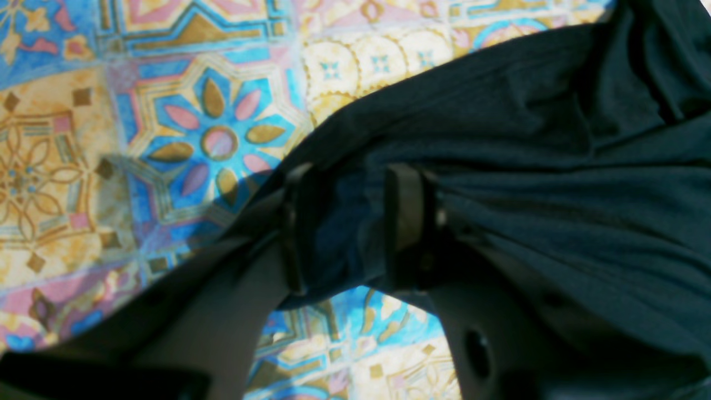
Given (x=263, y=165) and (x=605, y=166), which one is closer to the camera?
(x=263, y=165)

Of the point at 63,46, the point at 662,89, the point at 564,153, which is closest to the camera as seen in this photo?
the point at 63,46

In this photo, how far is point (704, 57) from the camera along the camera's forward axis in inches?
8.46

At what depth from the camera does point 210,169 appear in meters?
0.149

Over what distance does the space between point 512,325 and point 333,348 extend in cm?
12.5

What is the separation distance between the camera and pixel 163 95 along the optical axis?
143 mm

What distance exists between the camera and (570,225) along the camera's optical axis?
0.173 m

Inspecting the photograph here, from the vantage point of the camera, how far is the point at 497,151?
0.163 meters

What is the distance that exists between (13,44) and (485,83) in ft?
0.743

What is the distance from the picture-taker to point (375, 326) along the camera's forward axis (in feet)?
0.558

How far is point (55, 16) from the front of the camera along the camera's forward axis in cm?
13.2

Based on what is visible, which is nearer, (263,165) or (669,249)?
(263,165)

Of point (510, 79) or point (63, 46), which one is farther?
point (510, 79)

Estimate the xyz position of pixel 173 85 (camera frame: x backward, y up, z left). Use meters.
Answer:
(-0.144, 0.057, 0.090)

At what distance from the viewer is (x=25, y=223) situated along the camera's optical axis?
0.431ft

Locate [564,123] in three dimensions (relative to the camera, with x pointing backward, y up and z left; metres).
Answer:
(-0.176, 0.047, -0.119)

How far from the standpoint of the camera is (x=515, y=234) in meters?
0.169

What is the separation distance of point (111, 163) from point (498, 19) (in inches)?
8.89

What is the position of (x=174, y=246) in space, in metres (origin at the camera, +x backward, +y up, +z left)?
(-0.146, -0.021, 0.090)

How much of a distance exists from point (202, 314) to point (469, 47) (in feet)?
0.630

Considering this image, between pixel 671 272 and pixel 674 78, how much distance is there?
0.137 metres

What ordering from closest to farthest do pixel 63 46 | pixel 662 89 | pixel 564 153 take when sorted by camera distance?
pixel 63 46 < pixel 564 153 < pixel 662 89

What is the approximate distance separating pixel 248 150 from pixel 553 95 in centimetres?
17.9
